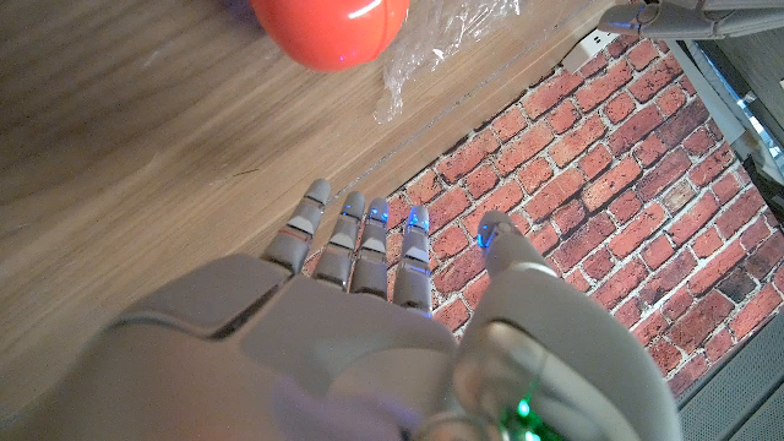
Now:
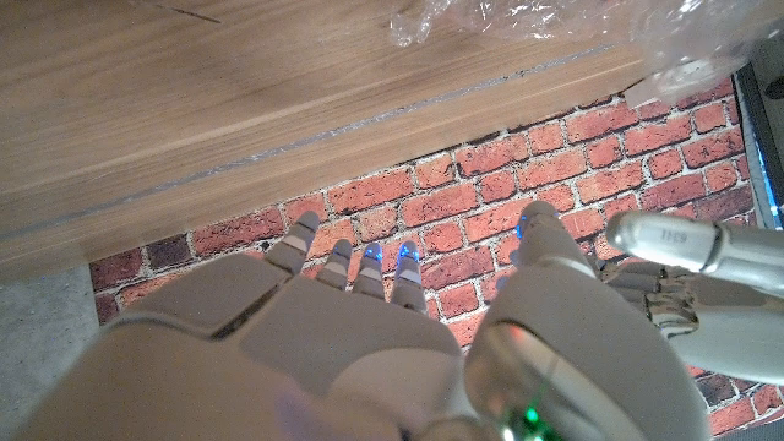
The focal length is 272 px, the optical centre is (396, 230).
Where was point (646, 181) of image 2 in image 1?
[608, 128]
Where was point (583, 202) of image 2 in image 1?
[560, 166]
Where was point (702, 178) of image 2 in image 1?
[655, 107]
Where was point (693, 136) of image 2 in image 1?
[635, 75]
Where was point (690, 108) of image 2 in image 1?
[623, 53]
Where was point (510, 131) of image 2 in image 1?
[476, 130]
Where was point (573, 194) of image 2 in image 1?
[549, 162]
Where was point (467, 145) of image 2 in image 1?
[444, 156]
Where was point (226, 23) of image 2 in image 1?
[262, 168]
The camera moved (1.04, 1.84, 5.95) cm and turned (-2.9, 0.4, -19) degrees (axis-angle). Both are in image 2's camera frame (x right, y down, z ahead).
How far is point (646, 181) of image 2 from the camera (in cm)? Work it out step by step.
In image 1: (608, 128)
Lens distortion: small, but non-square pixels can throw off triangulation
Depth by eye ~ 66.1 cm
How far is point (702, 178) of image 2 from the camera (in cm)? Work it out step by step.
In image 1: (655, 107)
Lens distortion: small, but non-square pixels can throw off triangulation
Depth by eye ~ 67.5 cm
